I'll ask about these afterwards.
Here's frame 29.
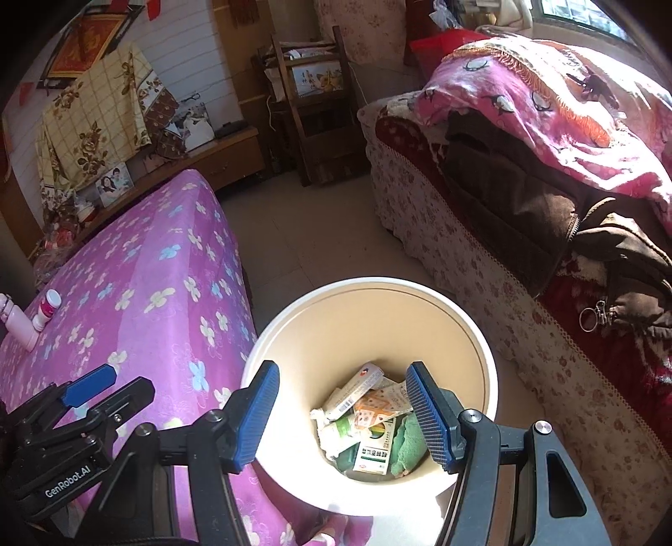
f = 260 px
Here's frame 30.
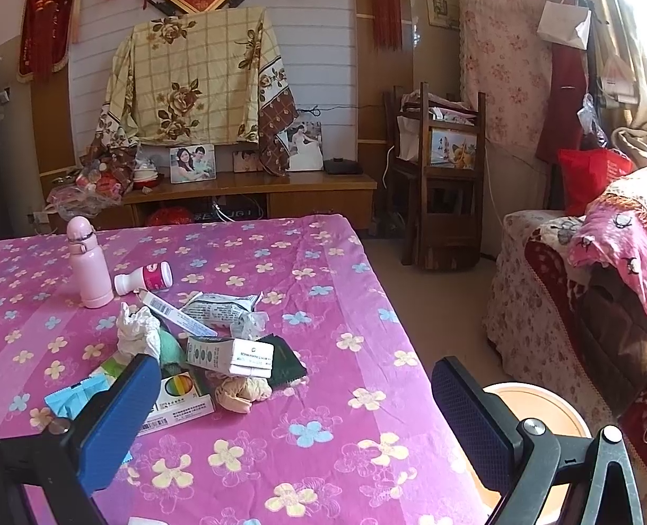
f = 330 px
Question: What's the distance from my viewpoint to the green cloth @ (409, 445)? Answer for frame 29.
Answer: approx. 33.4 centimeters

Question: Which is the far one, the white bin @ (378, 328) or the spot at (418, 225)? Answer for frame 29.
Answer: the spot at (418, 225)

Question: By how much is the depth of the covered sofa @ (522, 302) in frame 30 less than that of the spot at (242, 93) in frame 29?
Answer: 32.0 centimeters

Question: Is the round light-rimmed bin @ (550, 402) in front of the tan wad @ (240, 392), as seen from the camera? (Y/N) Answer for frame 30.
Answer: N

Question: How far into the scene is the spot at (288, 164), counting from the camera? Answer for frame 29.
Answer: approx. 158.2 centimeters

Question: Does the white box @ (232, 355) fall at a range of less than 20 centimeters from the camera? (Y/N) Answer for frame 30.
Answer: N

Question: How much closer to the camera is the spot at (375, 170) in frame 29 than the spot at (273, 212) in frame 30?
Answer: 83.6 centimeters

